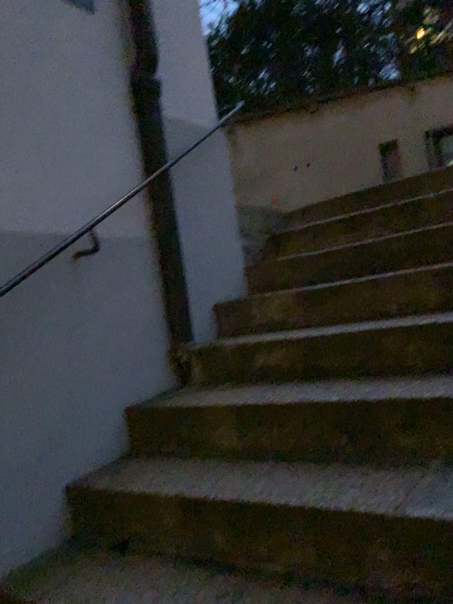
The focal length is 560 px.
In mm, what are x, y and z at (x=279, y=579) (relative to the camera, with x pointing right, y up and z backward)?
(129, -674, -1366)

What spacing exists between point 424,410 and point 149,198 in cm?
145

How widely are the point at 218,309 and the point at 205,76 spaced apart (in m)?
1.30

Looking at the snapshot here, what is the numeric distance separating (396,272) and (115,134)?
1.30 meters

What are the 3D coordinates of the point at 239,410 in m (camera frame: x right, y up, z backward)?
(0.04, -0.36, -1.90)

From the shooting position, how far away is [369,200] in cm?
304

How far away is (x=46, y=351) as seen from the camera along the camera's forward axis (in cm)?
193

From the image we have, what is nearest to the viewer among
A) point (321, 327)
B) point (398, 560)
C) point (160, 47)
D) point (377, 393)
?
point (398, 560)

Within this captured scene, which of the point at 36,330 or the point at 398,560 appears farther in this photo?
the point at 36,330

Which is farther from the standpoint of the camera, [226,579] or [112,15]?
[112,15]

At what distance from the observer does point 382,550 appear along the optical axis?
1235 millimetres

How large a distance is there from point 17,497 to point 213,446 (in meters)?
0.63

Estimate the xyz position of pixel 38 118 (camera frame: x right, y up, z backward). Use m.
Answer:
(-0.67, 0.66, -2.03)

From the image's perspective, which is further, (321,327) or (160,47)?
(160,47)

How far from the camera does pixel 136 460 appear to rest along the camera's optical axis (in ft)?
6.64

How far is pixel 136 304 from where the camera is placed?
2.34m

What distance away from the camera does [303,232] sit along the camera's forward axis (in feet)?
10.4

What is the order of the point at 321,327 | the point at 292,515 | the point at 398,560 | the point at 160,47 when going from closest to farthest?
the point at 398,560 → the point at 292,515 → the point at 321,327 → the point at 160,47

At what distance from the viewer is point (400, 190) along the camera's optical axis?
295cm

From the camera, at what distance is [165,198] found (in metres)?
2.53

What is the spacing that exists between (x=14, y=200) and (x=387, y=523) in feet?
4.97

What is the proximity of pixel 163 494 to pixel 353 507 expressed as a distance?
58 cm

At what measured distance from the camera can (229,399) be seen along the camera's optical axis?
2033 millimetres
